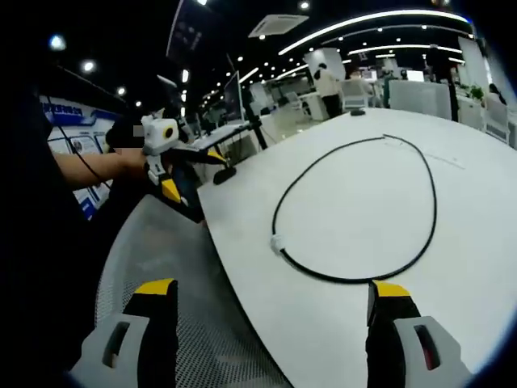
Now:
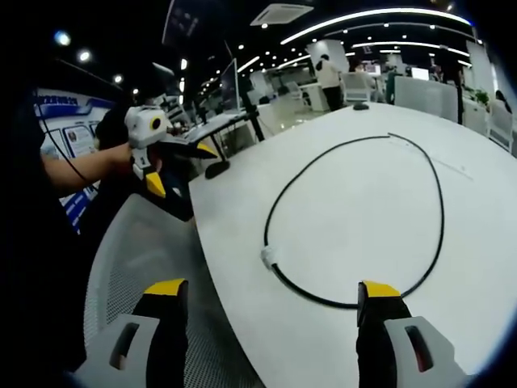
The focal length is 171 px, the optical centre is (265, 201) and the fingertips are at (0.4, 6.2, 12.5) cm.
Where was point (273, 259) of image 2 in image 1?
[281, 246]
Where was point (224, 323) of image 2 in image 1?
[240, 315]
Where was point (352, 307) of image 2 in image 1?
[354, 282]
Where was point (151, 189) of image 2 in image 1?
[166, 194]
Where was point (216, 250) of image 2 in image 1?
[228, 247]
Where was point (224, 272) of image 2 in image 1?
[238, 268]
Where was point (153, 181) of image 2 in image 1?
[168, 187]
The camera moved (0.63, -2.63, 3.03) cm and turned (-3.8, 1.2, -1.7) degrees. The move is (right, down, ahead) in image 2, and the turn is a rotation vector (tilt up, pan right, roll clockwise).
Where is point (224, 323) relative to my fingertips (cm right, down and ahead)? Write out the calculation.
Match in image 1: (240, 315)
Lens distortion: too large to triangulate
Estimated depth ≈ 21.9 cm
Right of the camera ≈ -6.6 cm
Down from the camera ≈ 19.8 cm
From the fingertips = (right, down, depth) − fingertips = (-6.6, 19.8, 21.9) − (0.4, 6.2, 12.5) = (-7.0, 13.6, 9.4) cm
If I closed now, would that point be between the fingertips? no
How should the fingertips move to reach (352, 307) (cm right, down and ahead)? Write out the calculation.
Match in image 1: (354, 282)
Lens distortion: too large to triangulate
Estimated depth ≈ 15.4 cm
Right of the camera ≈ 10.2 cm
Down from the camera ≈ 12.5 cm
From the fingertips = (right, down, depth) − fingertips = (10.2, 12.5, 15.4) − (0.4, 6.2, 12.5) = (9.8, 6.3, 2.9) cm
If I closed now, would that point be between the fingertips? no
